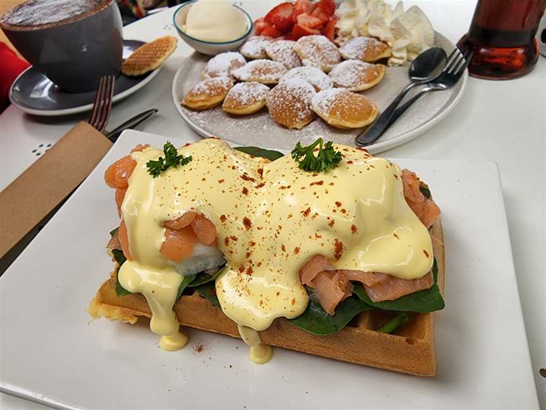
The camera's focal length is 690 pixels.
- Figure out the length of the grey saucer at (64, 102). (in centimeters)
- 13.9 cm.
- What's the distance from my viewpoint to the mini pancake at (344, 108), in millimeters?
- 569 mm.
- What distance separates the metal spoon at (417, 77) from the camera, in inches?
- 24.4 in.
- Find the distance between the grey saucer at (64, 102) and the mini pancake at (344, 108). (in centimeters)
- 25.6 cm.
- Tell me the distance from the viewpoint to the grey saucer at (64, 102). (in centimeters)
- 62.6 cm.
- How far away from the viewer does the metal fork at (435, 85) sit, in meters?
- 0.606 m.
